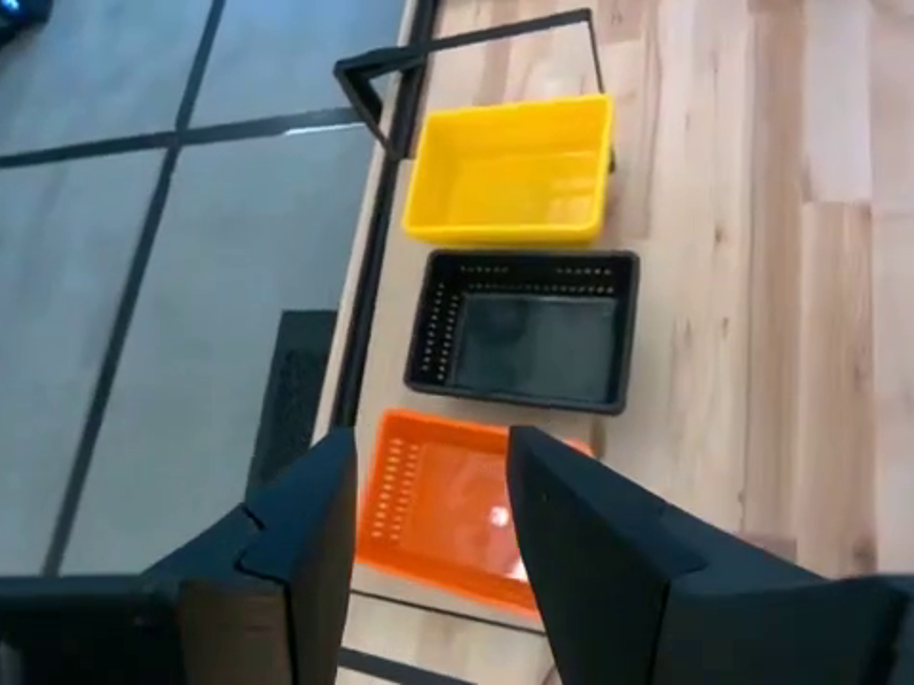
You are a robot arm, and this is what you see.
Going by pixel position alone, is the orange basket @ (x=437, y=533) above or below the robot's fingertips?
below

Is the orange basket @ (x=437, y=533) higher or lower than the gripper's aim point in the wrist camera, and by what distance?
down by 243 mm

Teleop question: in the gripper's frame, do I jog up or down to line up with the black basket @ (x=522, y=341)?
down

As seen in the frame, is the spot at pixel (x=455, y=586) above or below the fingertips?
below

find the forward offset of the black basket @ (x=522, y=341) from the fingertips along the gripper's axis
about 376 mm

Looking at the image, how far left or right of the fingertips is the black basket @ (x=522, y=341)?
right by 109 mm

